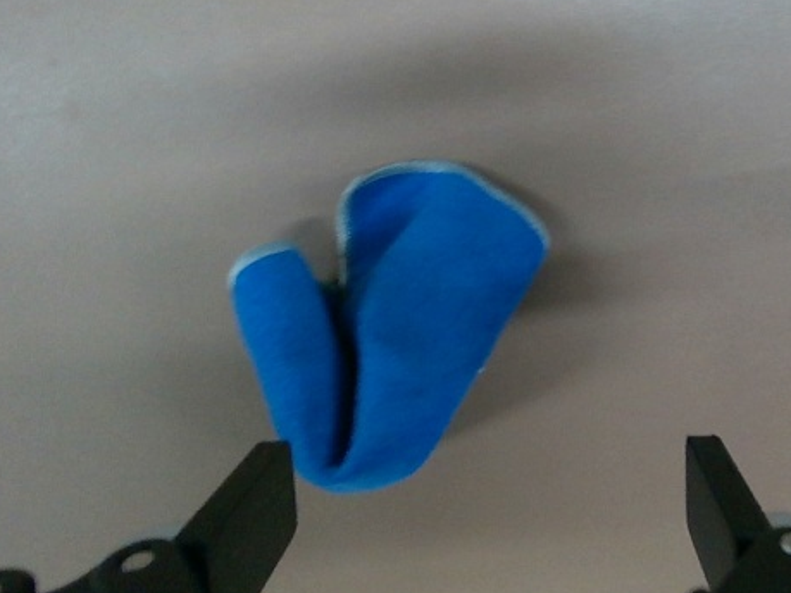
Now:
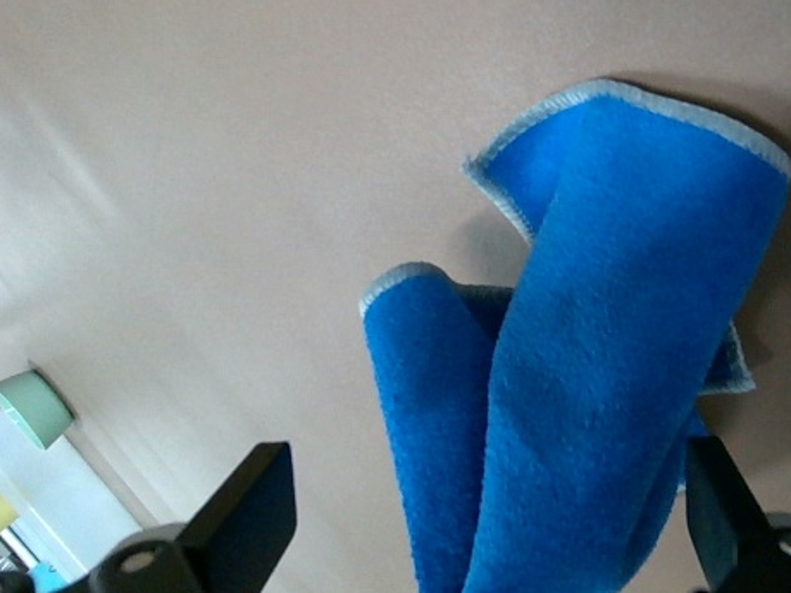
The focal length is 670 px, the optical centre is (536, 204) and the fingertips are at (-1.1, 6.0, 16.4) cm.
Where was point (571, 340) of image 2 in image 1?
[433, 310]
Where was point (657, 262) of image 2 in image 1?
[489, 277]
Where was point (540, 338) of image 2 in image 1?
[413, 306]
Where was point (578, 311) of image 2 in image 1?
[439, 295]
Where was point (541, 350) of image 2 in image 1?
[414, 313]
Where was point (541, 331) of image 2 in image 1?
[414, 302]
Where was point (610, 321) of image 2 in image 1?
[461, 304]
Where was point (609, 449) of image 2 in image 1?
[451, 376]
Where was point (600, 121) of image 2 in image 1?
[458, 189]
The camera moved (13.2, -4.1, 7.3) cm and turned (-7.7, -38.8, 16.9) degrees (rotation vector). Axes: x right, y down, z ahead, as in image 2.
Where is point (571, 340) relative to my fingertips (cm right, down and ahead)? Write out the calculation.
Same point in image 1: (433, 310)
Lens distortion: small
With the camera's turn undone = (433, 310) rotated by (7.7, 38.8, -16.9) degrees = (944, 179)
Parallax in x = 944 − 571 = 373 px
Pixels from centre = 944 − 536 = 408 px
Depth = (focal length × move right − pixels from centre × move ahead) / parallax = (670 × 13.2 − 408 × 7.3) / 373 = (8844 − 2978.4) / 373 = 5865.6 / 373 = 15.7 cm
Right of the camera = (x − centre x) × depth / focal length = (571 − 536) × 15.7 / 670 = 0.8 cm
Down from the camera = (y − centre y) × depth / focal length = (340 − 204) × 15.7 / 670 = 3.2 cm
From the fingertips = (right, down, depth) − fingertips = (0.8, 3.2, 15.7) − (-1.1, 6.0, 16.4) = (1.9, -2.8, -0.7) cm
Between the fingers? no
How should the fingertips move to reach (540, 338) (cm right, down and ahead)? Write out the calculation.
Same point in image 1: (413, 306)
Lens distortion: small
With the camera's turn undone = (413, 306) rotated by (7.7, 38.8, -16.9) degrees = (917, 180)
Parallax in x = 917 − 540 = 377 px
Pixels from centre = 917 − 536 = 381 px
Depth = (focal length × move right − pixels from centre × move ahead) / parallax = (670 × 13.2 − 381 × 7.3) / 377 = (8844 − 2781.3) / 377 = 6062.7 / 377 = 16.1 cm
Right of the camera = (x − centre x) × depth / focal length = (540 − 536) × 16.1 / 670 = 0.1 cm
Down from the camera = (y − centre y) × depth / focal length = (338 − 204) × 16.1 / 670 = 3.2 cm
From the fingertips = (right, down, depth) − fingertips = (0.1, 3.2, 16.1) − (-1.1, 6.0, 16.4) = (1.2, -2.8, -0.3) cm
Between the fingers? no
